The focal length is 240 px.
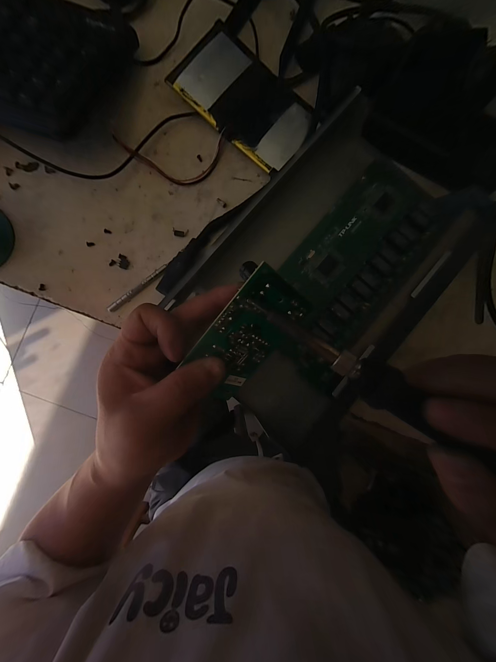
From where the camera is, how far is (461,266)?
206 millimetres

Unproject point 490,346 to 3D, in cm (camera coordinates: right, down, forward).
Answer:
(25.4, 1.6, 24.9)

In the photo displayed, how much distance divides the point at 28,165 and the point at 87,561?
1.239ft

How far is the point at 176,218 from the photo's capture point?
24.4 cm

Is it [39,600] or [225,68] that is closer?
[39,600]

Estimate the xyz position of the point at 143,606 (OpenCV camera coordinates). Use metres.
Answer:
(-0.079, 0.207, 0.179)

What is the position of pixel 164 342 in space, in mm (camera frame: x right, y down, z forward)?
(-48, 7, 137)

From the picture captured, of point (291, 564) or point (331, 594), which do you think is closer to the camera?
point (331, 594)

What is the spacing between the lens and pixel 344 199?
9.52 inches

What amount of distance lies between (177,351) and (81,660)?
0.691 feet

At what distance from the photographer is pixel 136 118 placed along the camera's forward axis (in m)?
0.24

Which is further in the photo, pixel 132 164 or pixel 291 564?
pixel 132 164

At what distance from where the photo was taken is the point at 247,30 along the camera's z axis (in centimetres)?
24.7

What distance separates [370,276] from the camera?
23.2cm

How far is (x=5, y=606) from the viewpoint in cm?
17.3

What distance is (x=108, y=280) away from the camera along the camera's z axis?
0.24 meters

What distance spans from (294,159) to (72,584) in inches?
16.15

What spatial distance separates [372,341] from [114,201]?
284 millimetres

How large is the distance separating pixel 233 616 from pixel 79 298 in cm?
29.5

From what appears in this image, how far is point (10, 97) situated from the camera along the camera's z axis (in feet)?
0.62
